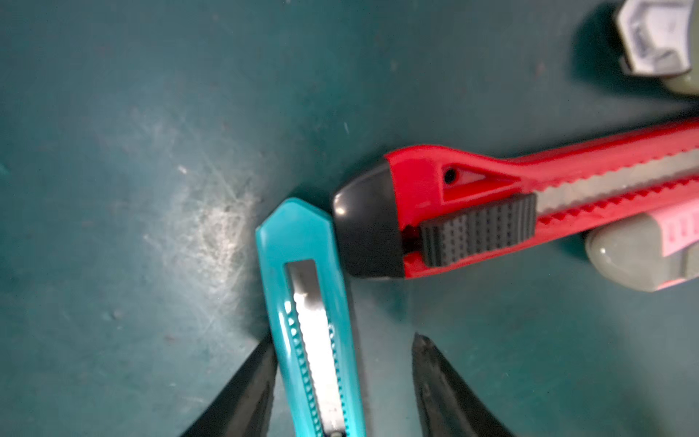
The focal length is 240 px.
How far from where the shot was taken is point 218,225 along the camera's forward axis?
0.078 metres

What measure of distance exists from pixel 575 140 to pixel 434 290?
7.0cm

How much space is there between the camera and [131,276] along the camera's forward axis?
79 mm

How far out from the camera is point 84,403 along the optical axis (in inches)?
3.64

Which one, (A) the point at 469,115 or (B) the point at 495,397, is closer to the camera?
(A) the point at 469,115

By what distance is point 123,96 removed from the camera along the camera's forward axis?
0.210 ft

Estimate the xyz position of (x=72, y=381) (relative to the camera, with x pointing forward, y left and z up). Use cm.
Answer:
(8.9, 10.0, -5.8)

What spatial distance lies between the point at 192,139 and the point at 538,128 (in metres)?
0.108

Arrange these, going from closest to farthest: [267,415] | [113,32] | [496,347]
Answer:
[113,32] → [267,415] → [496,347]

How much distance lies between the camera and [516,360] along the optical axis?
115 millimetres

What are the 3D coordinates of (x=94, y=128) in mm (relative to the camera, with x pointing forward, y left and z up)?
(65, 68, 21)

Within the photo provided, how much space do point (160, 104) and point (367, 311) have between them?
91mm

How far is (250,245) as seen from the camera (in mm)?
81

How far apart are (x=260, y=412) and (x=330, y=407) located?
1.28 inches

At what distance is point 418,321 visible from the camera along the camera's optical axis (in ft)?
0.329

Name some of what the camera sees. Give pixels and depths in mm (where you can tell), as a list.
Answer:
- red knife [492,211]: 66 mm
- teal art knife [309,302]: 81 mm
- grey-pink knife [643,246]

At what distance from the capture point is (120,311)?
3.25 inches

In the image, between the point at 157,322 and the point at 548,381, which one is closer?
the point at 157,322
